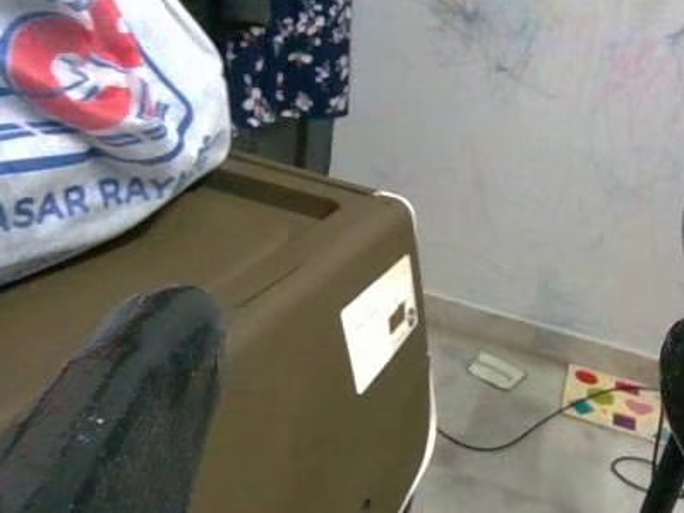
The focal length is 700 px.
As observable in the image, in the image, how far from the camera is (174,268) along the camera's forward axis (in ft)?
1.179

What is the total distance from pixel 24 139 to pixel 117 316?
25.7 centimetres

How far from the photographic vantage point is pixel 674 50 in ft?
4.154

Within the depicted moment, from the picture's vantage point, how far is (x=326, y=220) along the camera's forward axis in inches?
16.13

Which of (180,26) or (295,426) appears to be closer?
(295,426)

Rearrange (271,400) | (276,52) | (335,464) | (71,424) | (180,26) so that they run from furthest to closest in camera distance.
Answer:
(276,52) > (180,26) > (335,464) > (271,400) > (71,424)

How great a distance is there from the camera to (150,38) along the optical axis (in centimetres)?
38.8

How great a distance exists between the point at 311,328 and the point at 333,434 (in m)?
0.060

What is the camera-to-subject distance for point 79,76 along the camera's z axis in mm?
325

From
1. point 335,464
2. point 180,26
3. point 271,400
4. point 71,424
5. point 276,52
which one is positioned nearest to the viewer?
point 71,424

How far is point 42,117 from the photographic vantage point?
12.58 inches

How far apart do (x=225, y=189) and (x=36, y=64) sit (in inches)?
6.54

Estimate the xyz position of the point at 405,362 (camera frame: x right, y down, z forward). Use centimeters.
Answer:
(4.0, 6.7, 43.3)

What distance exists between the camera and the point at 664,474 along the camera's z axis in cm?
84.1

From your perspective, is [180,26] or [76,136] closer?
[76,136]

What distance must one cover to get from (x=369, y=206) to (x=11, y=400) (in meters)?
0.236

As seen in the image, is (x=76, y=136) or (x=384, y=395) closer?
(x=76, y=136)

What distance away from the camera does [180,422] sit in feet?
0.276

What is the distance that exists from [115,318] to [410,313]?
0.358m

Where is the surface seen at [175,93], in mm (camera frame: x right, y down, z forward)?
(-91, -89, 396)

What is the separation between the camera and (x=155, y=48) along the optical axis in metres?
0.391

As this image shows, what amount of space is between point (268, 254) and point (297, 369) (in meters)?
0.080

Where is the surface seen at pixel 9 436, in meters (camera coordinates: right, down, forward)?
(-0.031, 0.017, 0.067)
